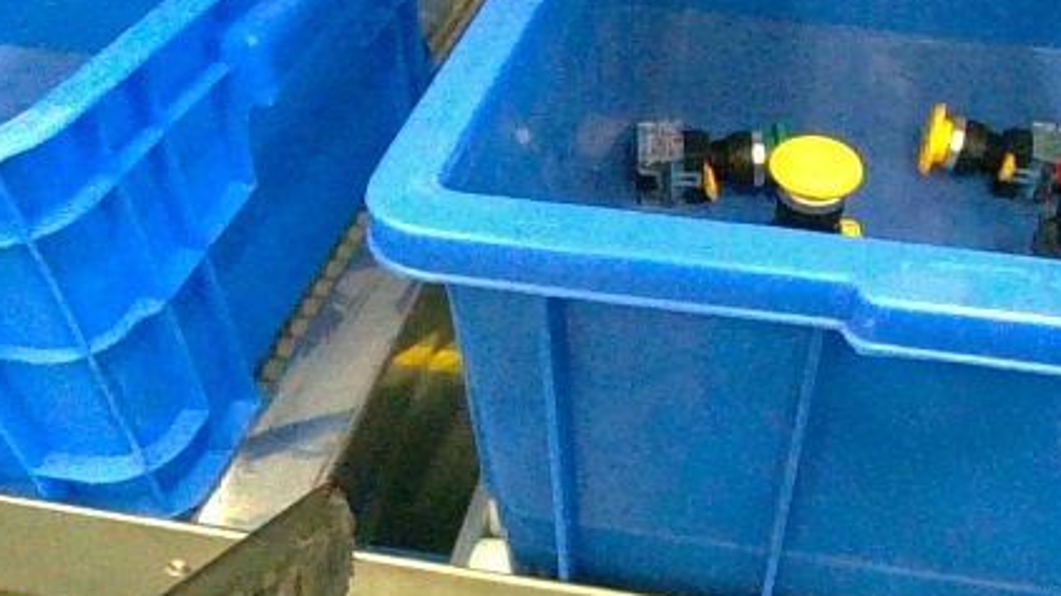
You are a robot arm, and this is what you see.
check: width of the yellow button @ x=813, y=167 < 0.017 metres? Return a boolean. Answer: false
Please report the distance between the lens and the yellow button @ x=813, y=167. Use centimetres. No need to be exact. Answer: Around 43 centimetres.
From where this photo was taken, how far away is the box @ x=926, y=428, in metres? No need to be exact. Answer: Somewhere near 0.25 metres.
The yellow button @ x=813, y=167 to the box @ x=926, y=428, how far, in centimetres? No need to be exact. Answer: Approximately 20 centimetres.
